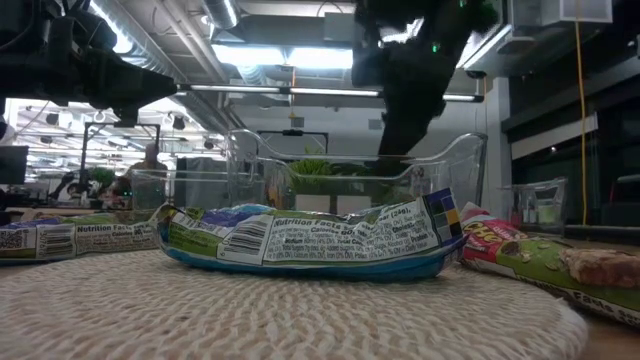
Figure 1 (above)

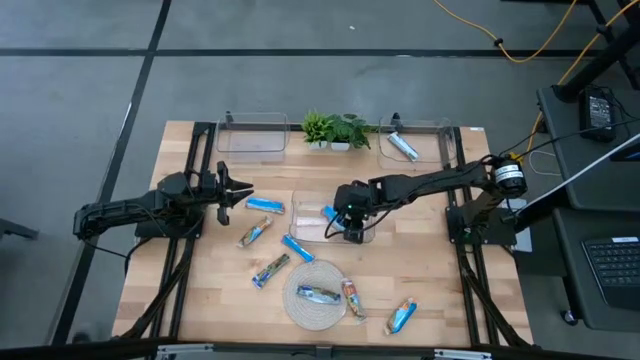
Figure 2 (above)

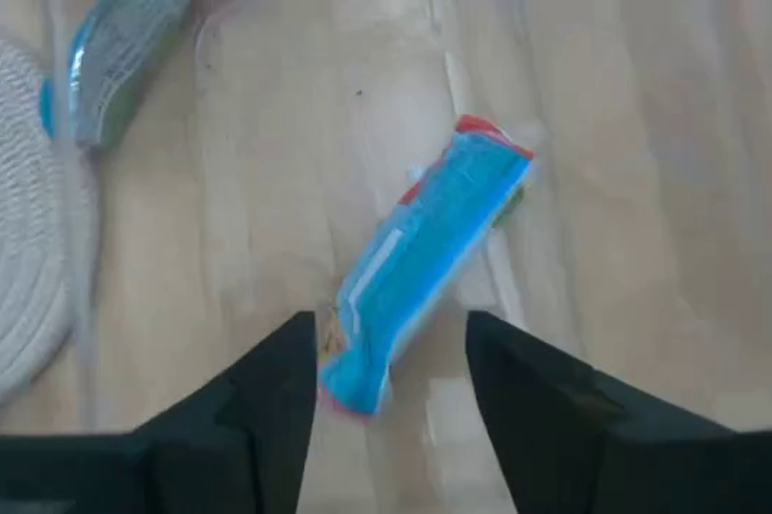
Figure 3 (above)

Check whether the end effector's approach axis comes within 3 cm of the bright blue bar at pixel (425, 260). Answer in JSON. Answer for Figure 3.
{"result": true}
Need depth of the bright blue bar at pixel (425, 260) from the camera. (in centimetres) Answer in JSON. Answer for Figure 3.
{"result_cm": 16.8}
